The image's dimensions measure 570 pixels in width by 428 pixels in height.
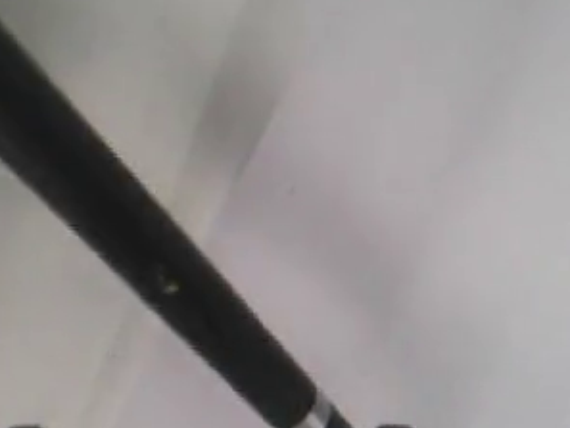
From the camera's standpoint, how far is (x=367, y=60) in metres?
0.156

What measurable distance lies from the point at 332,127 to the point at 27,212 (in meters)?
0.052

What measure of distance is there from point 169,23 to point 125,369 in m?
0.061

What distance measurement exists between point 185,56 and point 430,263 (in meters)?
0.069

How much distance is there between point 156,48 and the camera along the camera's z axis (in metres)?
0.138

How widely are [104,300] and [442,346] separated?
2.98 inches

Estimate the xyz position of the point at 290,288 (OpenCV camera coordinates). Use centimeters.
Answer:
(0.1, 1.4, 17.1)

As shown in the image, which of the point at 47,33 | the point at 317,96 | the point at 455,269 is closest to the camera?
the point at 47,33

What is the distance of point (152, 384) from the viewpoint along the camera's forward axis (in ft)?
0.547

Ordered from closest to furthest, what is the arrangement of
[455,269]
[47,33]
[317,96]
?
[47,33], [317,96], [455,269]

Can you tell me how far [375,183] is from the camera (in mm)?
168

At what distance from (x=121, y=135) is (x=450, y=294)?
80mm

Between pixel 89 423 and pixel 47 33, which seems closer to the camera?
pixel 47 33

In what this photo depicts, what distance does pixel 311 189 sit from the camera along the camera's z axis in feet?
0.534

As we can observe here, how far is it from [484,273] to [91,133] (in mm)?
99

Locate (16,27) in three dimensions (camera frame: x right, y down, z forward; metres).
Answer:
(-0.037, -0.025, 0.127)

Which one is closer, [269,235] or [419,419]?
[269,235]

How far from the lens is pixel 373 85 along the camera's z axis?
0.520 feet

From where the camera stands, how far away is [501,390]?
0.210 metres

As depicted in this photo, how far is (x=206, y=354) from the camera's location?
5.36 inches

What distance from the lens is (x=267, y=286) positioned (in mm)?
168

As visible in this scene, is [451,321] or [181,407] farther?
[451,321]

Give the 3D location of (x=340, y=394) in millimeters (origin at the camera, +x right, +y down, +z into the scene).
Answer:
(11, 36, 189)
